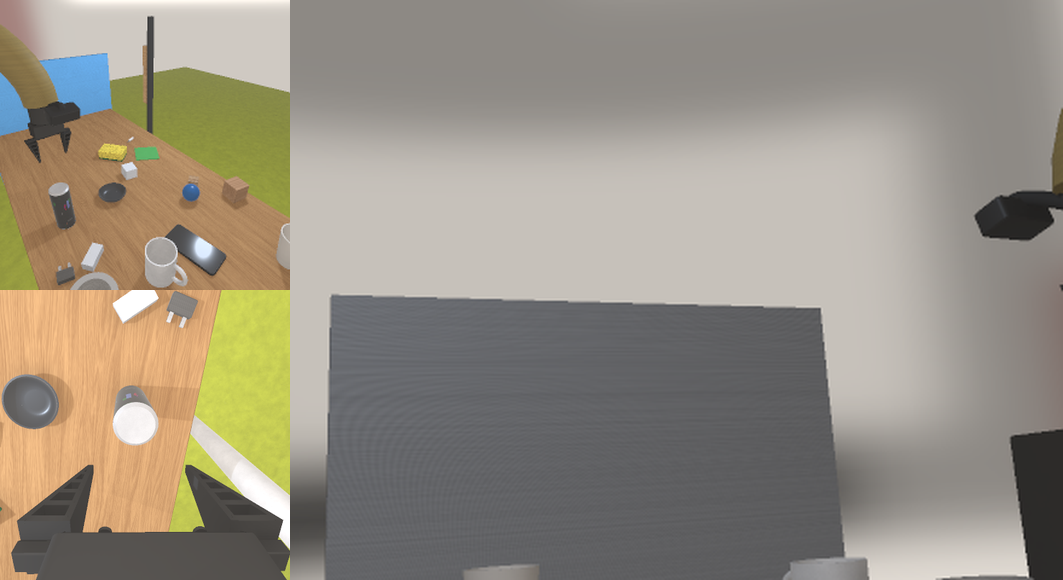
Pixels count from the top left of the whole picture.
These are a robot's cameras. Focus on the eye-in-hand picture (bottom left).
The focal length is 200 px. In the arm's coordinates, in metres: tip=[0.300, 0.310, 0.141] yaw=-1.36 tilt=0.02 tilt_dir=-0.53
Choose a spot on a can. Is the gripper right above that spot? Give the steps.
Can: pixel (133, 416)
Where the gripper would land: (132, 421)
Gap right in the image ≈ 0.002 m
Gap up in the image ≈ 0.006 m
Image right, in the arm's axes = (cos(yaw), sin(yaw)) = (cos(-1.36), sin(-1.36)) = (0.209, -0.978)
Image up, in the arm's axes = (-sin(yaw), cos(yaw)) = (0.978, 0.209)
Move = gap right × image right + gap up × image up = 0.002 × (0.209, -0.978) + 0.006 × (0.978, 0.209) = (0.006, -0.001) m
New position = tip + move = (0.300, 0.310) + (0.006, -0.001) = (0.306, 0.309) m
Length of the move = √(0.006² + (-0.001)²) = 0.006 m
Lined up (within 0.02 m)? 0.006 < 0.02, so yes
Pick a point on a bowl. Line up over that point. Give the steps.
Bowl: pixel (30, 401)
Where the gripper would land: (132, 421)
Gap right in the image ≈ -0.169 m
Gap up in the image ≈ -0.007 m, ignoring height (the point only appears above the landing spot because of the viewpoint)
Image right, in the arm's axes = (cos(yaw), sin(yaw)) = (cos(-1.36), sin(-1.36)) = (0.209, -0.978)
Image up, in the arm's axes = (-sin(yaw), cos(yaw)) = (0.978, 0.209)
Move = gap right × image right + gap up × image up = -0.169 × (0.209, -0.978) + (-0.007) × (0.978, 0.209) = (-0.042, 0.164) m
New position = tip + move = (0.300, 0.310) + (-0.042, 0.164) = (0.258, 0.474) m
Length of the move = √((-0.042)² + 0.164²) = 0.169 m
Already lined up (within 0.02 m)? 0.169 ≥ 0.02, so no
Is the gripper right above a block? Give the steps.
Block: pixel (136, 300)
Where the gripper would land: (132, 421)
Gap right in the image ≈ 0.010 m
Gap up in the image ≈ 0.148 m
Image right, in the arm's axes = (cos(yaw), sin(yaw)) = (cos(-1.36), sin(-1.36)) = (0.209, -0.978)
Image up, in the arm's axes = (-sin(yaw), cos(yaw)) = (0.978, 0.209)
Move = gap right × image right + gap up × image up = 0.010 × (0.209, -0.978) + 0.148 × (0.978, 0.209) = (0.147, 0.021) m
New position = tip + move = (0.300, 0.310) + (0.147, 0.021) = (0.447, 0.331) m
Length of the move = √(0.147² + 0.021²) = 0.148 m
Lined up (within 0.02 m)? 0.148 ≥ 0.02, so no
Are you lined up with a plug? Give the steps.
Plug: pixel (181, 307)
Where the gripper would land: (132, 421)
Gap right in the image ≈ 0.079 m
Gap up in the image ≈ 0.141 m
Image right, in the arm's axes = (cos(yaw), sin(yaw)) = (cos(-1.36), sin(-1.36)) = (0.209, -0.978)
Image up, in the arm's axes = (-sin(yaw), cos(yaw)) = (0.978, 0.209)
Move = gap right × image right + gap up × image up = 0.079 × (0.209, -0.978) + 0.141 × (0.978, 0.209) = (0.154, -0.048) m
New position = tip + move = (0.300, 0.310) + (0.154, -0.048) = (0.454, 0.262) m
Length of the move = √(0.154² + (-0.048)²) = 0.161 m
Lined up (within 0.02 m)? 0.161 ≥ 0.02, so no
